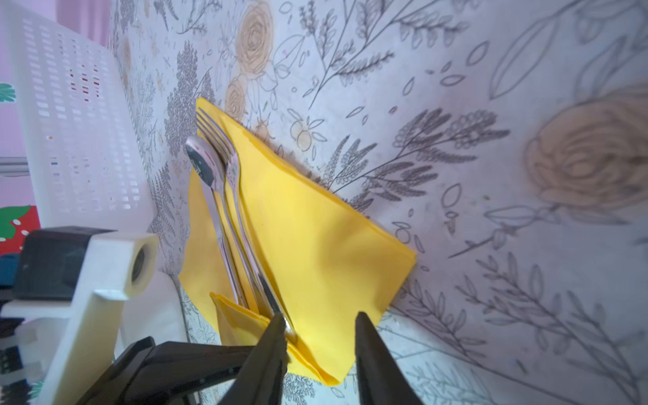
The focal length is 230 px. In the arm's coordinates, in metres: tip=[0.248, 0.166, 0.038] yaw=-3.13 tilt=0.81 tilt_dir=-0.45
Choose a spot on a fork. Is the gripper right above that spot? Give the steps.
Fork: at (233, 166)
Going straight down, the gripper lands at: (349, 303)
Offset right in the image ≈ -0.104 m
Offset up in the image ≈ 0.060 m
Image right, in the arm's axes = (cos(yaw), sin(yaw)) = (cos(-3.13), sin(-3.13)) = (-1.000, -0.012)
Image up, in the arm's axes = (-sin(yaw), cos(yaw)) = (0.012, -1.000)
Move = offset right × image right + offset up × image up = -0.104 × (-1.000, -0.012) + 0.060 × (0.012, -1.000) = (0.105, -0.059) m
New position = tip + move = (0.248, 0.166) + (0.105, -0.059) = (0.353, 0.107) m
Distance to move = √(0.105² + (-0.059)²) = 0.120 m
Lined up (within 0.02 m)? 0.120 ≥ 0.02, so no
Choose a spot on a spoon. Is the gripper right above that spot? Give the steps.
Spoon: at (201, 161)
Going straight down, the gripper lands at: (349, 303)
Offset right in the image ≈ -0.129 m
Offset up in the image ≈ 0.064 m
Image right, in the arm's axes = (cos(yaw), sin(yaw)) = (cos(-3.13), sin(-3.13)) = (-1.000, -0.012)
Image up, in the arm's axes = (-sin(yaw), cos(yaw)) = (0.012, -1.000)
Move = offset right × image right + offset up × image up = -0.129 × (-1.000, -0.012) + 0.064 × (0.012, -1.000) = (0.130, -0.062) m
New position = tip + move = (0.248, 0.166) + (0.130, -0.062) = (0.378, 0.104) m
Distance to move = √(0.130² + (-0.062)²) = 0.144 m
Lined up (within 0.02 m)? 0.144 ≥ 0.02, so no
